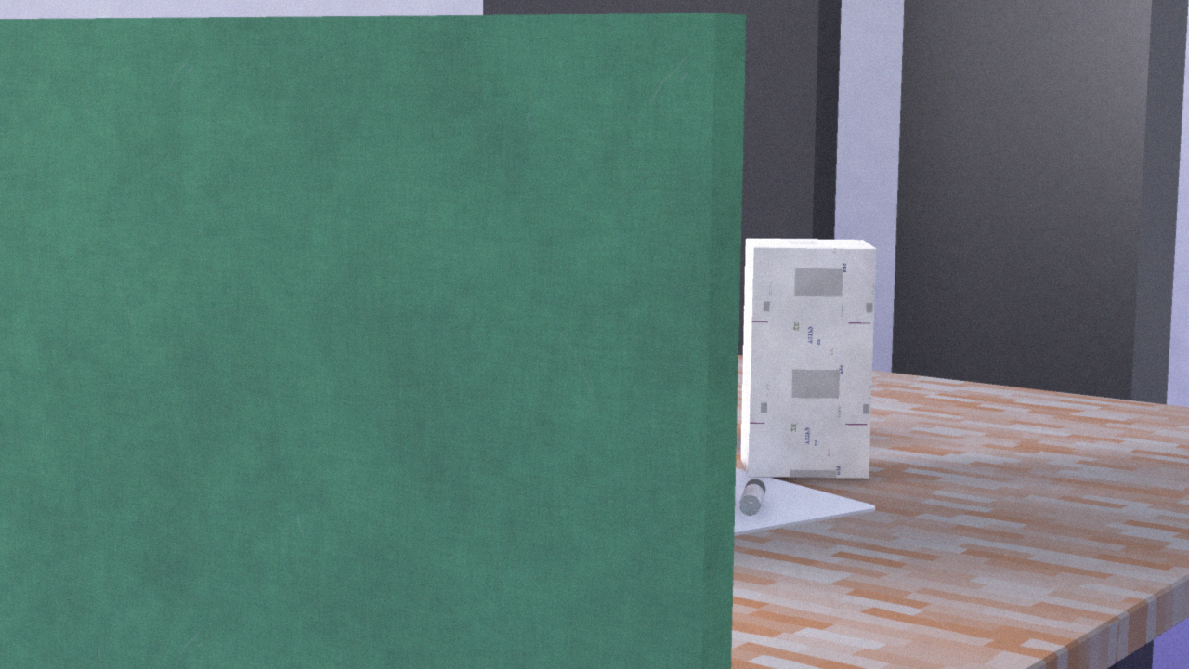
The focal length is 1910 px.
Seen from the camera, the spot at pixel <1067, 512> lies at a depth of 1.30 metres.
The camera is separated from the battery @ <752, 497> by 1.27 metres.
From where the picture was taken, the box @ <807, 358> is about 1.38 metres away.
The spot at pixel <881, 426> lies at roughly 1.61 metres from the camera.
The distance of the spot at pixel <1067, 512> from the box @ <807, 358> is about 0.21 metres.
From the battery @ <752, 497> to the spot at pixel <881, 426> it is 0.37 metres.
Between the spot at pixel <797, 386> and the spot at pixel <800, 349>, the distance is 0.03 metres.
